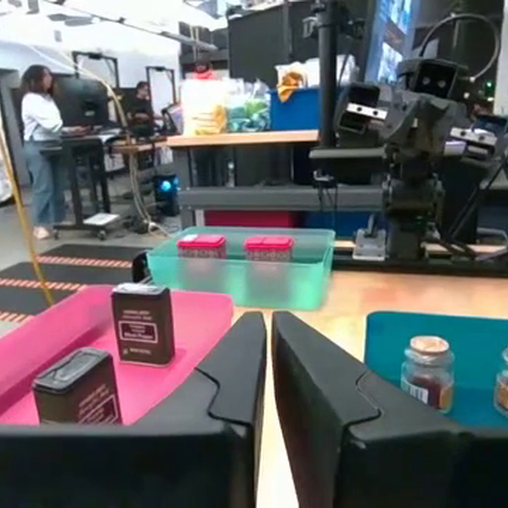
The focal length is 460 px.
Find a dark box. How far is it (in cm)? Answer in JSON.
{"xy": [74, 388], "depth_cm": 31.4}
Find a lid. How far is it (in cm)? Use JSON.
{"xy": [428, 345], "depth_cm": 37.9}
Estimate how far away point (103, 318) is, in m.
0.556
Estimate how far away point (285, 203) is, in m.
2.465
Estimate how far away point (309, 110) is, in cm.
232.8
